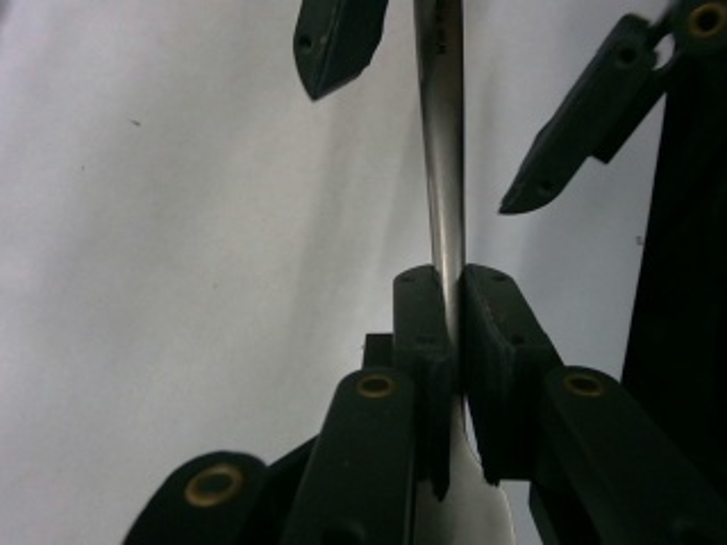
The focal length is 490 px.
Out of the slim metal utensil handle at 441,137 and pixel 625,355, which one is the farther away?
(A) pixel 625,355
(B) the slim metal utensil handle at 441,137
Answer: (A)
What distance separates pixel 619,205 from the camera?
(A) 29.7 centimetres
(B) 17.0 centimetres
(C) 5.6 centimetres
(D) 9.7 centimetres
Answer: (B)
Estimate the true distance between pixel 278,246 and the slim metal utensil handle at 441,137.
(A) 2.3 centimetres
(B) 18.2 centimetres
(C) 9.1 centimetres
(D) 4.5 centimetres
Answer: (C)
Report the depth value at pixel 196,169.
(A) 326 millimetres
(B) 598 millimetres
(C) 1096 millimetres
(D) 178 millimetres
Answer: (D)
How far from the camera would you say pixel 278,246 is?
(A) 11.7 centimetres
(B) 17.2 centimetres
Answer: (B)
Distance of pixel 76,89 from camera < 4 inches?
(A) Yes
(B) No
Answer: (B)
